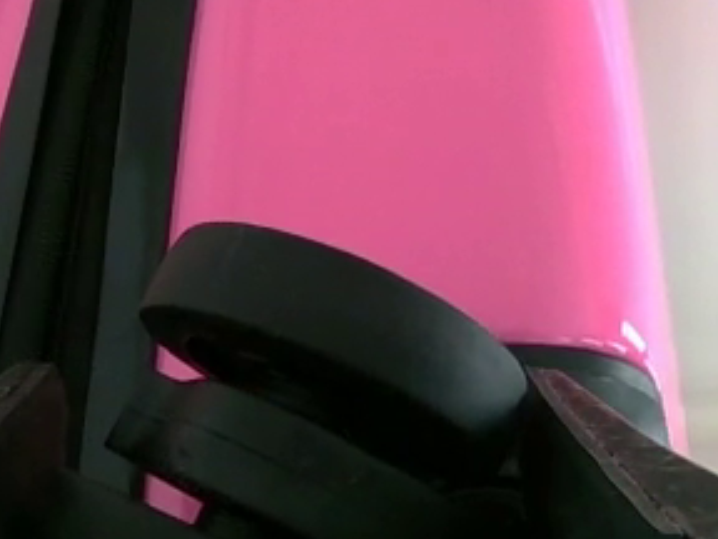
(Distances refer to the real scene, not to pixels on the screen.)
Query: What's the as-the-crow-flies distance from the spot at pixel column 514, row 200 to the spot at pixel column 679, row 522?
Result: Best guess: 10.0 cm.
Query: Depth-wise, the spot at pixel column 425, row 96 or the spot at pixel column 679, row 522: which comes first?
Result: I'd say the spot at pixel column 679, row 522.
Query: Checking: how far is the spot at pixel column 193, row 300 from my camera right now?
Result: I'd say 11.5 cm.
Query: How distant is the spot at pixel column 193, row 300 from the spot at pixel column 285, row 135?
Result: Looks like 9.7 cm.
